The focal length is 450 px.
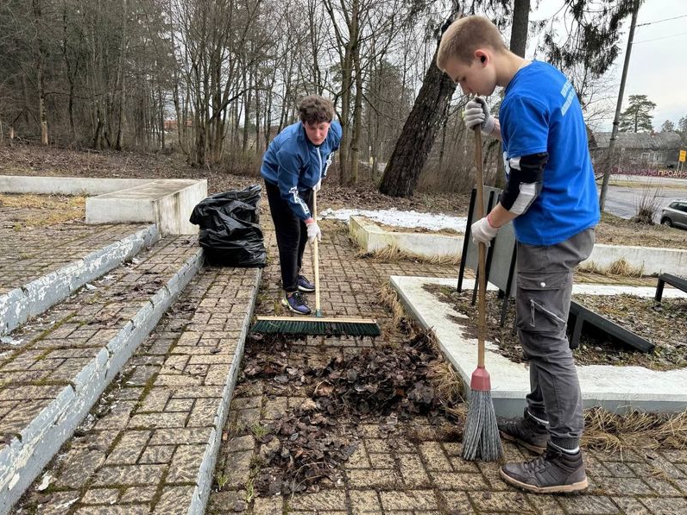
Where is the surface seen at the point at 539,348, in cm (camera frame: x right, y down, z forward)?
(91, 43, 210)

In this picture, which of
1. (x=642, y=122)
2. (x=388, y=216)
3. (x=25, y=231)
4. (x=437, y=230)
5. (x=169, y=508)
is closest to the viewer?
(x=169, y=508)

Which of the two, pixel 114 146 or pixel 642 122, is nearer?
pixel 114 146

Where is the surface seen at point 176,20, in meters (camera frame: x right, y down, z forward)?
(-5.91, -8.40, 15.95)

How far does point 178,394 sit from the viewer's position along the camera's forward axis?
2362 millimetres

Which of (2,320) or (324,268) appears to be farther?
(324,268)

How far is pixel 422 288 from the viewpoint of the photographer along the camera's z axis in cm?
439

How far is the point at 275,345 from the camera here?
3441mm

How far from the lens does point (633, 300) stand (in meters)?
4.33

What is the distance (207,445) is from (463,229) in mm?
6702

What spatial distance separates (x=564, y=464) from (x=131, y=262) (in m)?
3.84

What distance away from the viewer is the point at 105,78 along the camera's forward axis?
22509 mm

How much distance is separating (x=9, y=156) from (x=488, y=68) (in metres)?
16.4

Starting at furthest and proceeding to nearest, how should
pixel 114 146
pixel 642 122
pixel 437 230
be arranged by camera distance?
pixel 642 122 > pixel 114 146 > pixel 437 230

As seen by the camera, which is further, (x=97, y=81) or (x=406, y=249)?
(x=97, y=81)

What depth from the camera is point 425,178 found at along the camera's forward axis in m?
15.3

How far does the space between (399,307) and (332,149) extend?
162 cm

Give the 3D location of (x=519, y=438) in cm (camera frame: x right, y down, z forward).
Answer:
(97, 100, 247)

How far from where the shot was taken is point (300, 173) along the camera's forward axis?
13.4 ft

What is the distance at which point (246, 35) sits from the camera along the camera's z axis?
1627 cm

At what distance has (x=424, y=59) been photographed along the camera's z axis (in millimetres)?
20197

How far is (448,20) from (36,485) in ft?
37.7

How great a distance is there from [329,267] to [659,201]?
49.8 ft
